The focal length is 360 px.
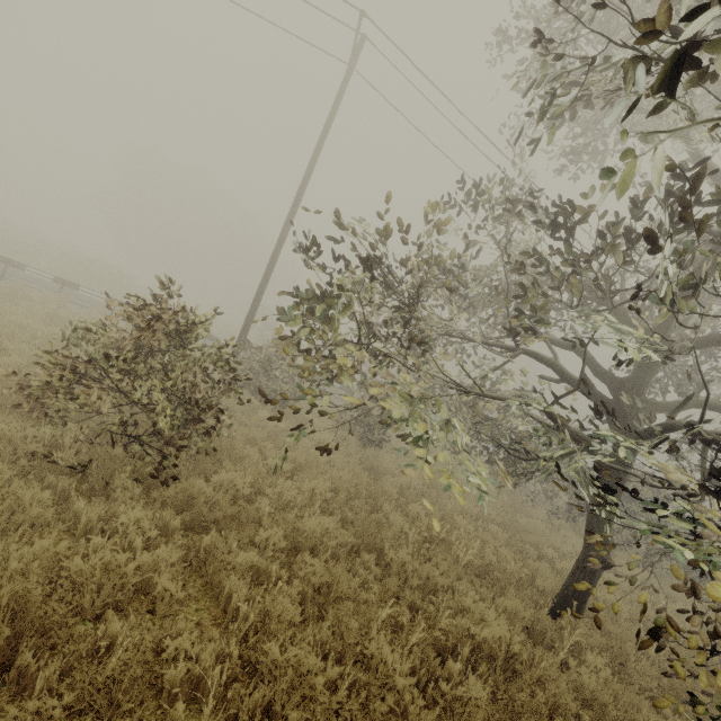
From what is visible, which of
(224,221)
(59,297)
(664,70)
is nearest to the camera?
(664,70)

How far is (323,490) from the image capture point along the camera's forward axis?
689cm

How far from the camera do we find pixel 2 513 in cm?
385

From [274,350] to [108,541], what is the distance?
871 centimetres

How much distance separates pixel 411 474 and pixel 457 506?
25.2 feet

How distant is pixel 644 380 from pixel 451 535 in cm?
466

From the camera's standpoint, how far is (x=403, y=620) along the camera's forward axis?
4.24 m

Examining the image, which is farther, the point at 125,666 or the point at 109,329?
the point at 109,329

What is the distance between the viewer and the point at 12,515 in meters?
4.02

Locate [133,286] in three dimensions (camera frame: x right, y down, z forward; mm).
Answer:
(-17838, -5798, 28328)

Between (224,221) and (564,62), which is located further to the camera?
(224,221)

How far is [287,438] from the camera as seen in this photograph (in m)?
4.69

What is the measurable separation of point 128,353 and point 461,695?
597 cm

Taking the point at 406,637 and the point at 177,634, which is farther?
the point at 406,637

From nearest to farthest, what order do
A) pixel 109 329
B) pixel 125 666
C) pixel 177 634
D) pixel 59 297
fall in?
pixel 125 666, pixel 177 634, pixel 109 329, pixel 59 297

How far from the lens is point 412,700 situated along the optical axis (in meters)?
3.91

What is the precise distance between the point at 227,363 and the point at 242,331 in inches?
272

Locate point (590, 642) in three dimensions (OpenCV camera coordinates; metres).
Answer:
(3.61, 4.42, 5.64)

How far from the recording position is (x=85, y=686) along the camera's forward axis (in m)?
2.69

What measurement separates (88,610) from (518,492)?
1373cm

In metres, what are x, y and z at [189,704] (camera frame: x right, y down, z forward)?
(-1.42, 2.86, 3.00)

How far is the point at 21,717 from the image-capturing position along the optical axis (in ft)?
7.45

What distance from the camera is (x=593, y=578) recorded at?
247 inches
